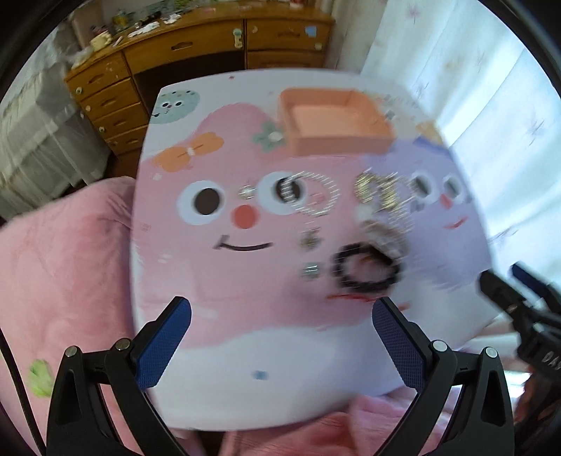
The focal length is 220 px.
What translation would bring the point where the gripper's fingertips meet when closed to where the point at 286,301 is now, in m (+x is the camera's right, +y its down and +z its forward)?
(0.009, 0.042, 0.121)

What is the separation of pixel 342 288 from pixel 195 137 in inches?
12.84

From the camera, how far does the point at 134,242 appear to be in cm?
25.8

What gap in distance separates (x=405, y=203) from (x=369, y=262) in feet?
0.420

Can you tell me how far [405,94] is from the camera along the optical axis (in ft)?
1.399

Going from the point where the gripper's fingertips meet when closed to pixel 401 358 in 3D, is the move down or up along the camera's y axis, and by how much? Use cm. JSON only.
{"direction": "down", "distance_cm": 1.8}

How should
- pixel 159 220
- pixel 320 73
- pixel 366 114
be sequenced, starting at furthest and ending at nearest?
pixel 320 73
pixel 366 114
pixel 159 220

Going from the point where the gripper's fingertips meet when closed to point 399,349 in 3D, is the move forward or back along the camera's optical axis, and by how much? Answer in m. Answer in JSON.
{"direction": "back", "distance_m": 0.054}

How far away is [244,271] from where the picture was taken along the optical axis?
0.850 feet

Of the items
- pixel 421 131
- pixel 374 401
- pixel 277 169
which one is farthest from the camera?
pixel 421 131

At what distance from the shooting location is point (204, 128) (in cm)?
32.5

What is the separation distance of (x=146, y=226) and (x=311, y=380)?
0.303 m

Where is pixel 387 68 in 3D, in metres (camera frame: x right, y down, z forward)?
(0.324, -0.505, 0.432)

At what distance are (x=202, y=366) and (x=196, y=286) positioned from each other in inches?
4.05

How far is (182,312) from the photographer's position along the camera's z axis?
9.7 cm

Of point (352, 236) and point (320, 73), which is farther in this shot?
point (320, 73)

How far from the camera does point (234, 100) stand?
35.2 centimetres

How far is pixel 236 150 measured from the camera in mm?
312

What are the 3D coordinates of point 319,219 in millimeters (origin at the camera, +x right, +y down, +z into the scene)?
(54, -26, 287)

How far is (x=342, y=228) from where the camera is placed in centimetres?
28.5

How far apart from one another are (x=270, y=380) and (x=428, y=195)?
38.9 cm

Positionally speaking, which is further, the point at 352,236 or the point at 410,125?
the point at 410,125

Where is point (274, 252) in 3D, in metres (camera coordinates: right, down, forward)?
(-0.006, 0.017, 0.269)

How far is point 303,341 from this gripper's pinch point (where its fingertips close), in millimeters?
143

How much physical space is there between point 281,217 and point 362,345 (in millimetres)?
200

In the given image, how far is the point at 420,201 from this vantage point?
312 mm

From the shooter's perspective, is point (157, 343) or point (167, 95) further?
point (167, 95)
